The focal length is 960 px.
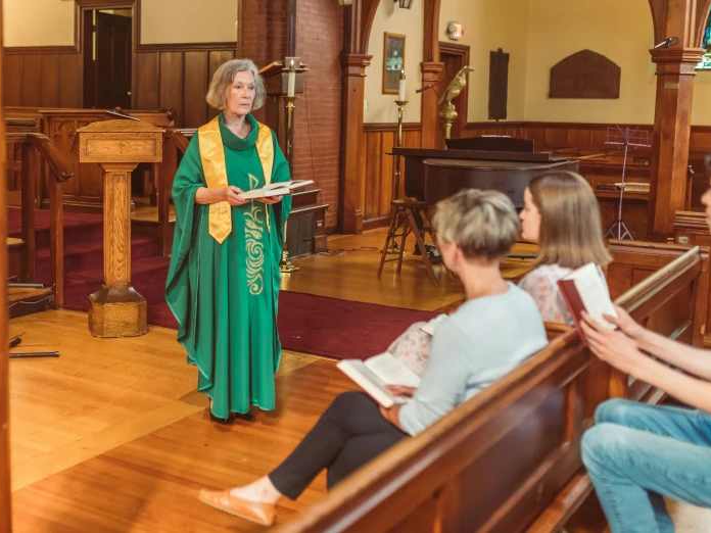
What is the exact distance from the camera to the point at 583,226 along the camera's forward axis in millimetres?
2860

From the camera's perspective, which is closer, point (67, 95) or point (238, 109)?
point (238, 109)

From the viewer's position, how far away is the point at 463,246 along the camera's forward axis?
7.94 feet

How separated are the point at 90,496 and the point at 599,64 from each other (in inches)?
497

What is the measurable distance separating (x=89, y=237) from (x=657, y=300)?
5177 mm

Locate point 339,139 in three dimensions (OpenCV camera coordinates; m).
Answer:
(-0.17, -1.34, 10.07)

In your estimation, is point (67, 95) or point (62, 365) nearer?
point (62, 365)

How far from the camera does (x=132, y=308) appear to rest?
570 centimetres

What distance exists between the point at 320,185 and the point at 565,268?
23.3 ft

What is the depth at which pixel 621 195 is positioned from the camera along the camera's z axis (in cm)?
1055

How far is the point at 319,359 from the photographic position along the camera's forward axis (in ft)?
17.7

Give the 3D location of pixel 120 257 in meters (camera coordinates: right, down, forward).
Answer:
(-1.41, -0.05, 5.72)

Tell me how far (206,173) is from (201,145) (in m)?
0.12

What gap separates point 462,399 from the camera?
7.81 feet

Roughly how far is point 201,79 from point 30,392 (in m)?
6.73

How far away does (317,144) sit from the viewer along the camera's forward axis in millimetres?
9639

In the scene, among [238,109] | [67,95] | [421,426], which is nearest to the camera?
[421,426]

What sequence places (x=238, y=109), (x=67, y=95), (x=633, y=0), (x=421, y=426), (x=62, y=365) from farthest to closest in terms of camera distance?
1. (x=633, y=0)
2. (x=67, y=95)
3. (x=62, y=365)
4. (x=238, y=109)
5. (x=421, y=426)

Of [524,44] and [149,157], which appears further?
[524,44]

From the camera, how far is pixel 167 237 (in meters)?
7.62

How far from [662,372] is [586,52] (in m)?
13.0

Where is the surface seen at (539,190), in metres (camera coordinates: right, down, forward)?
(0.55, -0.23, 2.84)

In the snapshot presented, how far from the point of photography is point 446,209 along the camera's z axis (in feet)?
7.96
